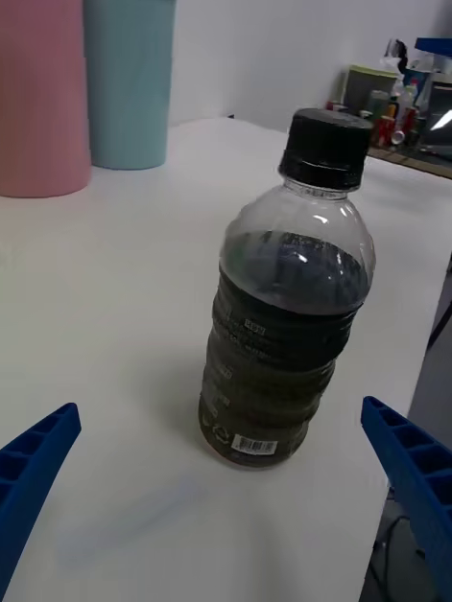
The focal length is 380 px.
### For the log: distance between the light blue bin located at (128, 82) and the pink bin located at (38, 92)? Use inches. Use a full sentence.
Taking depth into account, the light blue bin located at (128, 82) and the pink bin located at (38, 92) are 5.6 in apart.

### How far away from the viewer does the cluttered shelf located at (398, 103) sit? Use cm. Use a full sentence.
The distance between the lens and the cluttered shelf located at (398, 103) is 162.4 cm.

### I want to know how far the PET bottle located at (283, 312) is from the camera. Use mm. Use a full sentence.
The PET bottle located at (283, 312) sits 151 mm from the camera.

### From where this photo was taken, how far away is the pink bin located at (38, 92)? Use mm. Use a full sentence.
In camera coordinates, the pink bin located at (38, 92) has a depth of 401 mm.

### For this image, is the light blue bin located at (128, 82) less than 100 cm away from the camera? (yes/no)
Yes

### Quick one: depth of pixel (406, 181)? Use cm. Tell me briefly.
The z-distance from the camera to pixel (406, 181) is 73.7 cm.

